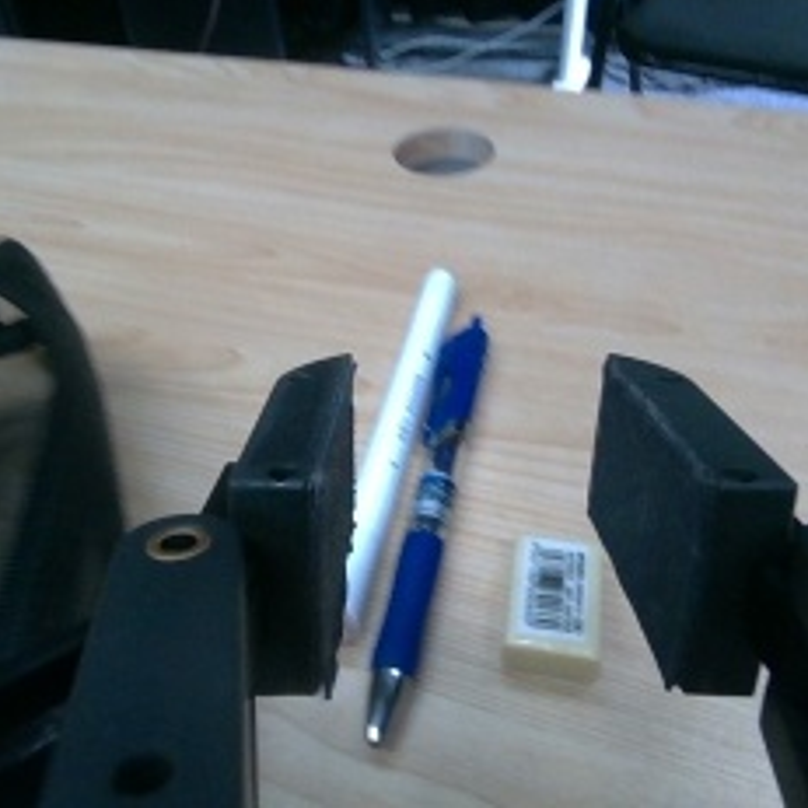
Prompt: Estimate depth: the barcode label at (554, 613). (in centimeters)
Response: It's about 18.1 cm away.

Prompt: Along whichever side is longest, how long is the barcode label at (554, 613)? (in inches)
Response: I'd put the barcode label at (554, 613) at 0.9 in.

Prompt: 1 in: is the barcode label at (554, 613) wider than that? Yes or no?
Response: no

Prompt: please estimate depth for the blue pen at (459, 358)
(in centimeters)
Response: The blue pen at (459, 358) sits about 25.1 cm away.

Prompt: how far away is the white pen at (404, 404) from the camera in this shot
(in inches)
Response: Somewhere near 9.3 in.

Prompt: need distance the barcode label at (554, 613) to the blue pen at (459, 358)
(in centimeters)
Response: It's about 9.6 cm.

